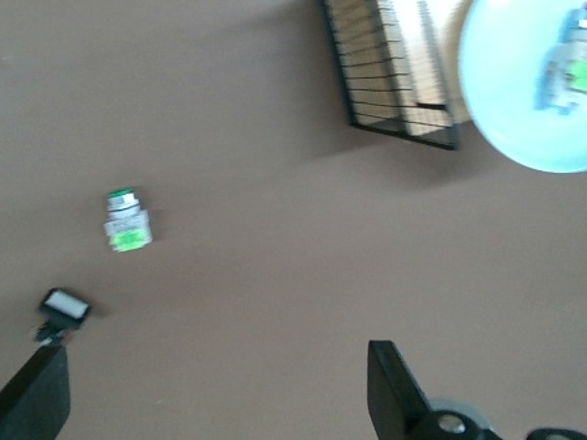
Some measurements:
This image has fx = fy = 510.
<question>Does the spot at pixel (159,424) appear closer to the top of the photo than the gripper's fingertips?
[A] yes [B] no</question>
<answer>B</answer>
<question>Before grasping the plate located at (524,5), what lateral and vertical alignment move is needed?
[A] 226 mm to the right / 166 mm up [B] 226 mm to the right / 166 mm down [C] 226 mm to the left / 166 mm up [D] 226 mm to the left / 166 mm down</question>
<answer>A</answer>
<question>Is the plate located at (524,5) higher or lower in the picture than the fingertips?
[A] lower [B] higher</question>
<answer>B</answer>
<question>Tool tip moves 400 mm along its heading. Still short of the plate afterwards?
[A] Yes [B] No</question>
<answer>B</answer>
